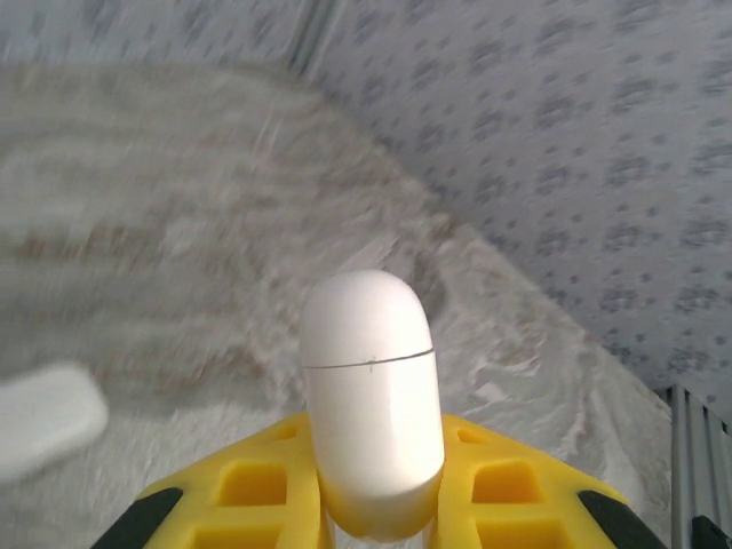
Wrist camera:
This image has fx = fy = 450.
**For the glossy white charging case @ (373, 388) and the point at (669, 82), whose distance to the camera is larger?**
point at (669, 82)

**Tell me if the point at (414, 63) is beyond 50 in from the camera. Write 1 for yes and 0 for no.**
0

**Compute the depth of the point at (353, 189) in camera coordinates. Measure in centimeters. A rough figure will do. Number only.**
52

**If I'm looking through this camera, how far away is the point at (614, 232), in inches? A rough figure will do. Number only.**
22

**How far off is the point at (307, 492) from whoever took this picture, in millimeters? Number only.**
60

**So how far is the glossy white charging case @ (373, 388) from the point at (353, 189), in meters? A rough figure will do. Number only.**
0.47

